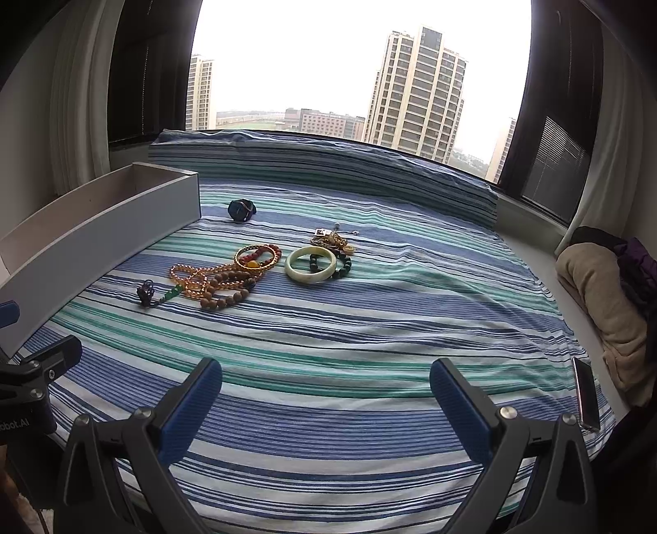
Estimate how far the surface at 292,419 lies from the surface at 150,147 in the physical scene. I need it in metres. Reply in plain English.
As the crow flies, the surface at 150,147 to the surface at 292,419 is 0.909 m.
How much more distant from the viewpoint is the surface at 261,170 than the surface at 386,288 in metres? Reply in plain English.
The surface at 261,170 sits deeper in the scene than the surface at 386,288, by 0.295 m.
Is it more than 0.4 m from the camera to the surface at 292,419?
no
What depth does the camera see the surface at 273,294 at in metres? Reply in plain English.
From the viewpoint of this photo, the surface at 273,294 is 0.332 m away.
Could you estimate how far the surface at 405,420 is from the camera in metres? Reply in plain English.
Looking through the camera, the surface at 405,420 is about 0.216 m away.
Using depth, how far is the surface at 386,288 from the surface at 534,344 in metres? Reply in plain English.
The segment joining the surface at 386,288 and the surface at 534,344 has a length of 0.293 m.
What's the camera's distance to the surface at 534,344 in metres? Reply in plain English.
In camera coordinates, the surface at 534,344 has a depth of 0.316 m.
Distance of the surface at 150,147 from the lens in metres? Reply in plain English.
Looking through the camera, the surface at 150,147 is about 0.613 m away.
